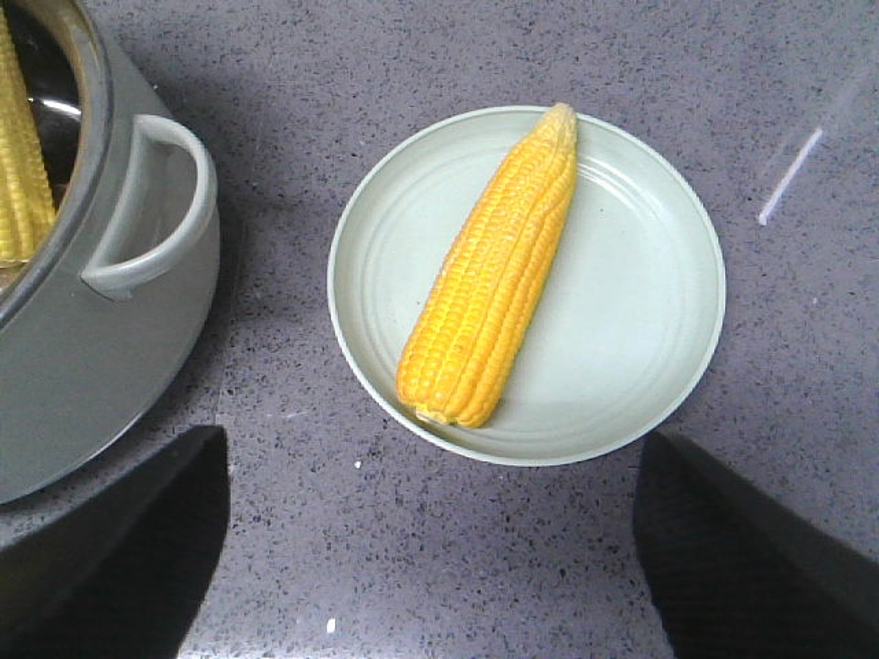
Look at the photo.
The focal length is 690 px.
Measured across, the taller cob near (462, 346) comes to 45 mm.
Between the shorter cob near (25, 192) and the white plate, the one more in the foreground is the shorter cob.
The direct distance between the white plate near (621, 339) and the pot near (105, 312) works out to 235 mm.
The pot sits 266 mm from the camera.
